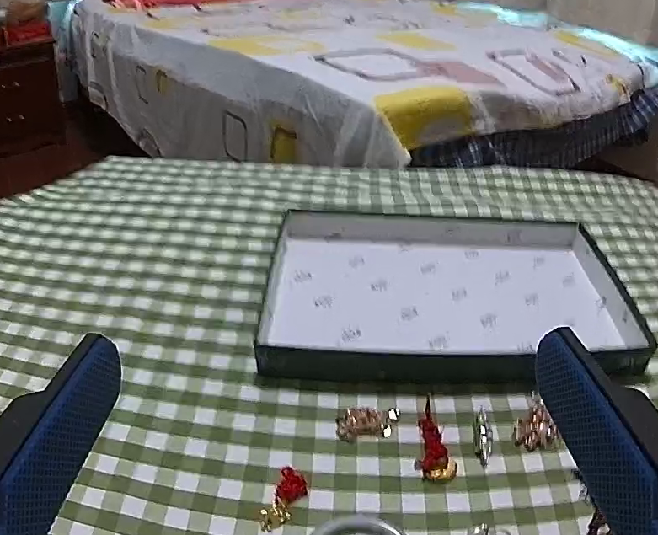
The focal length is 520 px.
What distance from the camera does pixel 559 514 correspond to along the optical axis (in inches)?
11.45

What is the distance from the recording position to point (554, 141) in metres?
1.14

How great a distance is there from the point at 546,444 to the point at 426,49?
107.2 centimetres

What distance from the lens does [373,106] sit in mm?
764

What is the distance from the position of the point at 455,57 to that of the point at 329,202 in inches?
28.54

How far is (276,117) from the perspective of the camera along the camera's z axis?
94.5cm

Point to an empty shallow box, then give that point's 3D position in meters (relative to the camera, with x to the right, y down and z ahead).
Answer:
[453, 296], at (0.118, 0.030, 0.482)

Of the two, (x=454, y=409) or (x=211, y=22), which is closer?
(x=454, y=409)

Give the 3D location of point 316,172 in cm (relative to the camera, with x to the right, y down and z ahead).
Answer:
(-1.8, -13.6, 73.2)

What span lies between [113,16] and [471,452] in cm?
196.4

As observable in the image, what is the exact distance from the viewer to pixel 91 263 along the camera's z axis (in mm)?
505

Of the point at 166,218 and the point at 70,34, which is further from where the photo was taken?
the point at 70,34

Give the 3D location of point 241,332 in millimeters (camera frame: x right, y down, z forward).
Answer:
(-75, 56, 437)

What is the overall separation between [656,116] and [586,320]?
166.2 centimetres

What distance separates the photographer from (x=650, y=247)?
1.853ft

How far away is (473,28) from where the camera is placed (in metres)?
1.56

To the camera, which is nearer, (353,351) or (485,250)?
(353,351)

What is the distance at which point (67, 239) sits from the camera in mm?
537
